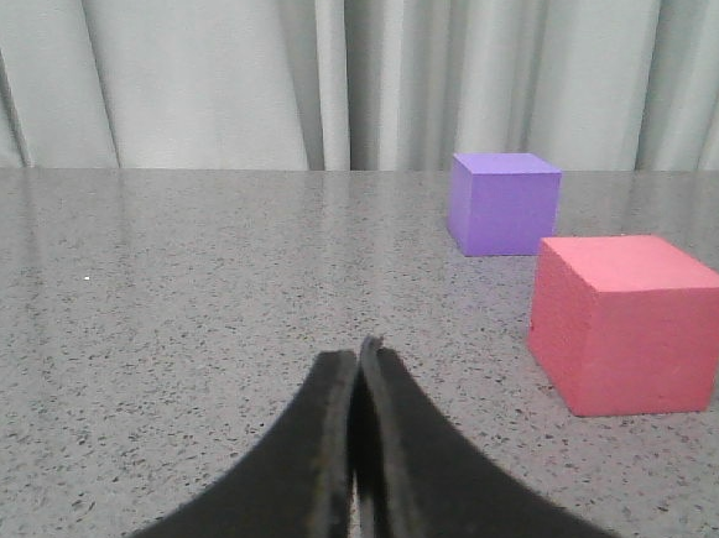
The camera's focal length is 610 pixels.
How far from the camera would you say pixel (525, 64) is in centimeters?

about 64.1 centimeters

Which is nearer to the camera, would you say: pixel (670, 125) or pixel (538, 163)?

pixel (538, 163)

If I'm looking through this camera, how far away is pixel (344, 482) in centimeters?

about 7.9 centimeters

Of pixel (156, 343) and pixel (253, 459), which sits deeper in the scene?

pixel (156, 343)

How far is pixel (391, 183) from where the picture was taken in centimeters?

about 59.8 centimeters

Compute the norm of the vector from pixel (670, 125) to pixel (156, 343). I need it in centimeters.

about 58.1 centimeters

